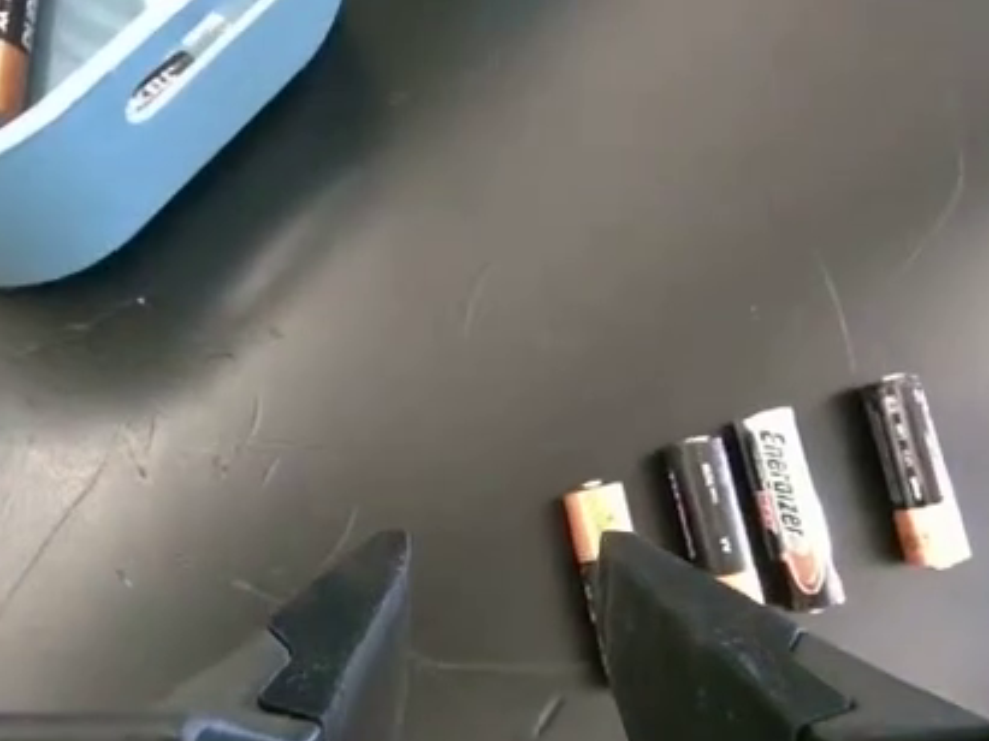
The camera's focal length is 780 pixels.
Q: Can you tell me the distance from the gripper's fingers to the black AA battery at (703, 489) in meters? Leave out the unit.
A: 0.101
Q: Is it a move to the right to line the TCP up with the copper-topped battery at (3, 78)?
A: No.
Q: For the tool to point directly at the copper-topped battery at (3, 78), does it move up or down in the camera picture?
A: up
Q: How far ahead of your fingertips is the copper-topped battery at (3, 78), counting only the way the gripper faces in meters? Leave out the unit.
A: 0.080
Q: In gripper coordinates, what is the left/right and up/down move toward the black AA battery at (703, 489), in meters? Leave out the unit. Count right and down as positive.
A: (0.057, 0.023)
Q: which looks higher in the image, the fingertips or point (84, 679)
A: The fingertips.
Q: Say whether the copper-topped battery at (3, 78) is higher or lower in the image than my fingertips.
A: Higher.
